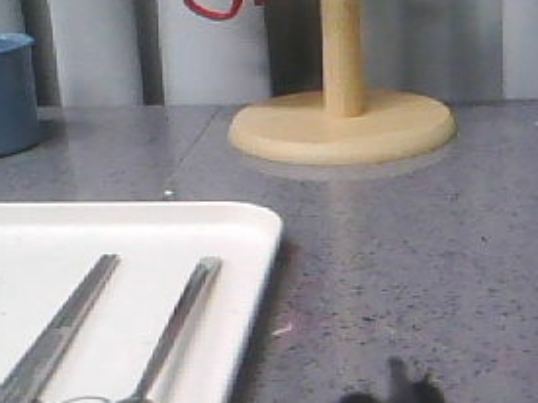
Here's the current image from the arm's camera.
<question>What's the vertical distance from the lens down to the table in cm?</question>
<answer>approx. 17.4 centimetres</answer>
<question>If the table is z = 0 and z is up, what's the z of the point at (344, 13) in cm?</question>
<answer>approx. 7.9 centimetres</answer>
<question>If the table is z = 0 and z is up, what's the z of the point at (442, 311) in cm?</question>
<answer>approx. 0.0 centimetres</answer>
